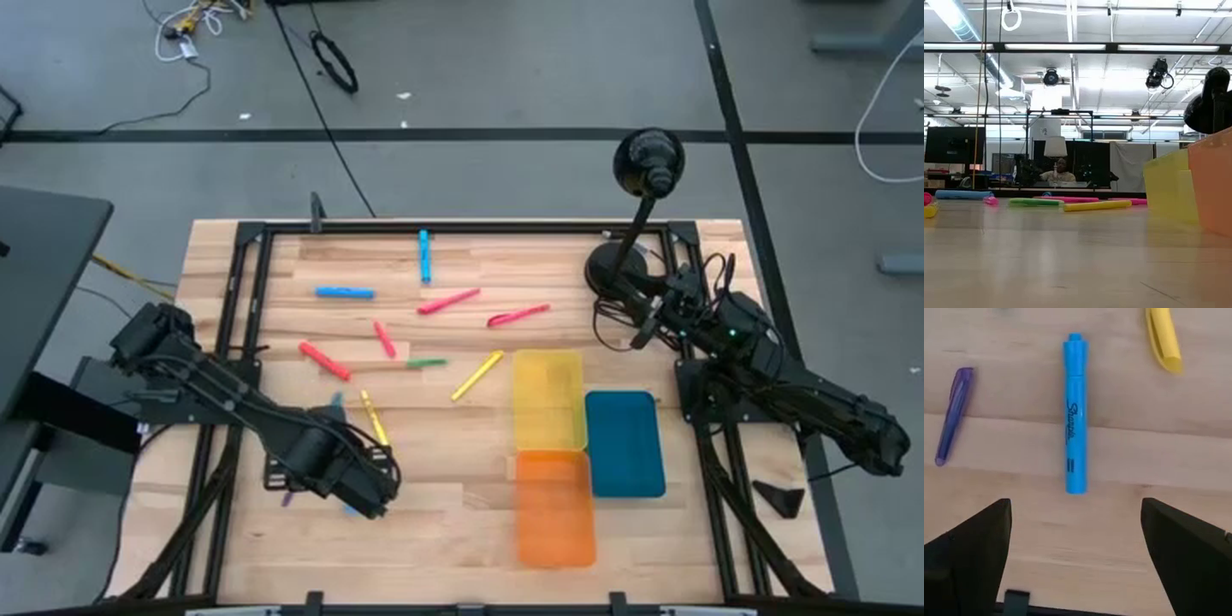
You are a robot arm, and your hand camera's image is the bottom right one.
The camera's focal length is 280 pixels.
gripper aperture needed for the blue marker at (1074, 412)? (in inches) Something like 0.7 inches.
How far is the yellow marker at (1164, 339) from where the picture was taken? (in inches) Close to 7.6 inches.
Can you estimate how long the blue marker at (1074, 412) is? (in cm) My estimate is 12.2 centimetres.
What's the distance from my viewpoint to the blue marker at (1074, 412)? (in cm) Roughly 20.7 centimetres from the viewpoint.
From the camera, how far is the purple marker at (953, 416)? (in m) That's 0.224 metres.
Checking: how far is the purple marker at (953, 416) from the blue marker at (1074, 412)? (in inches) Close to 3.9 inches.
